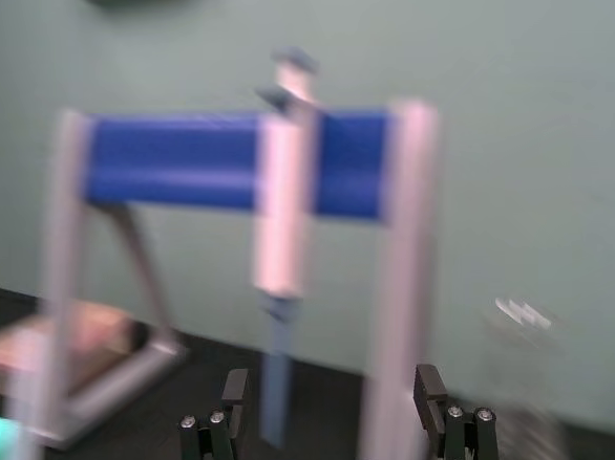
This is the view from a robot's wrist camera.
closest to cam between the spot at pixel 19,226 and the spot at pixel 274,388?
the spot at pixel 274,388
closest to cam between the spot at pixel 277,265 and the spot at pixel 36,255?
the spot at pixel 277,265
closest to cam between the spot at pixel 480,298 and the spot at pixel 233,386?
the spot at pixel 233,386
